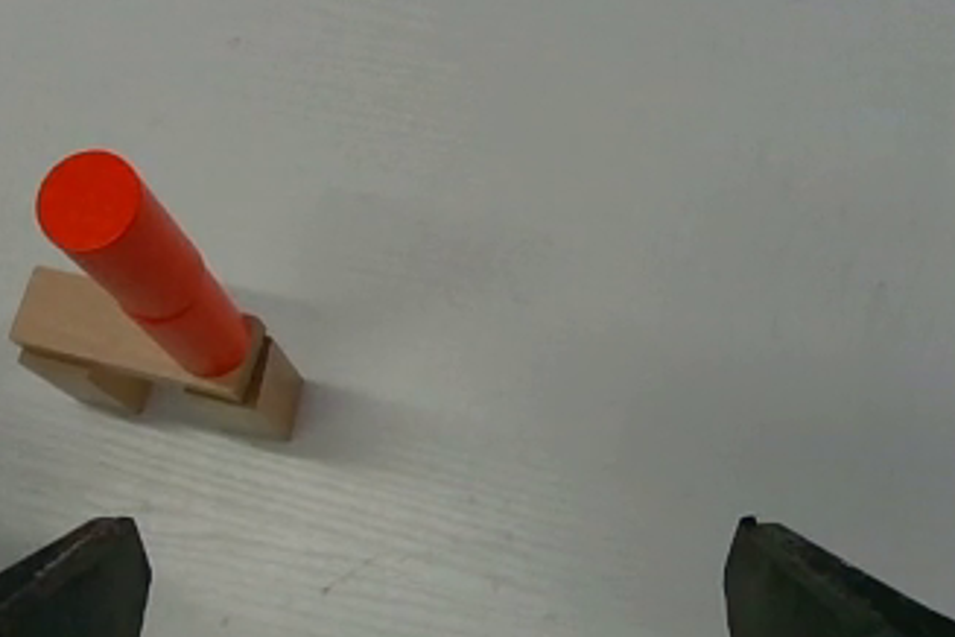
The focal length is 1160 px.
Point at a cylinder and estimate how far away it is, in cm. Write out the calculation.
Pixel: (97, 211)
Edge pixels: (115, 296), (179, 232)
Size in pixels = √((179 - 115)² + (296 - 232)²) = 91 px
Physical size ≈ 2.1 cm
Depth = focal length × physical size / size in pixels = 1160 × 2.1 / 91 = 26.8 cm
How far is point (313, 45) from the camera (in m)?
0.44
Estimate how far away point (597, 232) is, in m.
0.41
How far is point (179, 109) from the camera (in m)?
0.44
